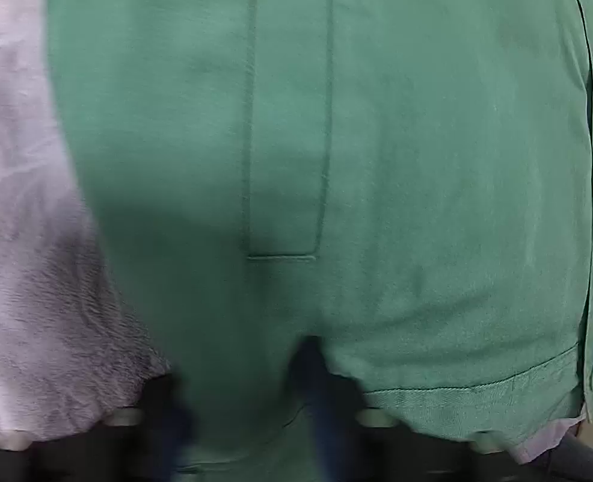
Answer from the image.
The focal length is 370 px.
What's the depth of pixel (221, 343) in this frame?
approx. 10.4 cm
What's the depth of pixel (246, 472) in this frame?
approx. 11.5 cm
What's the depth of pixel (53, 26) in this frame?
approx. 7.4 cm
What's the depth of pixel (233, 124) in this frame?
approx. 9.4 cm
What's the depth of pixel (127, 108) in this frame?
approx. 8.5 cm
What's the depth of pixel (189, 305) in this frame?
approx. 9.9 cm
